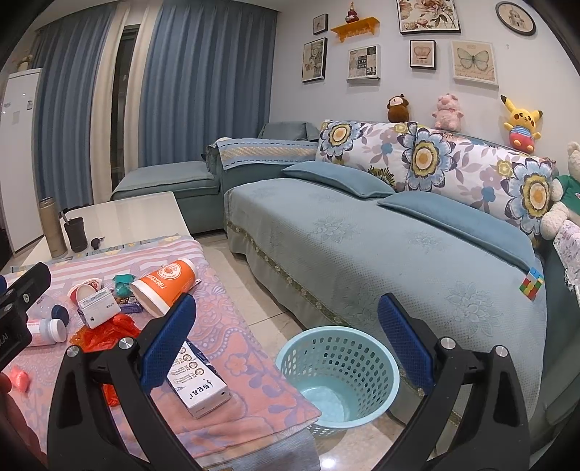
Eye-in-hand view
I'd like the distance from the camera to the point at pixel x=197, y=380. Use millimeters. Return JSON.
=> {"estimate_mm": 197}
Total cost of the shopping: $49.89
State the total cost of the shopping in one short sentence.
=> The total cost of the shopping is $49.89.
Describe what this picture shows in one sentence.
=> A living room with a large grey-blue sofa, a table holding assorted packaged items, a basket on the tiled floor, and black gripper fingers in the foreground.
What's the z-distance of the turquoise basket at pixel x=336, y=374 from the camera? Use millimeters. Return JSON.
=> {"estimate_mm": 549}
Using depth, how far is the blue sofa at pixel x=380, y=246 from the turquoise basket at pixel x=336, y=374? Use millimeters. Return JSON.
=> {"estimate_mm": 388}
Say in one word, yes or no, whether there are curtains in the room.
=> Yes
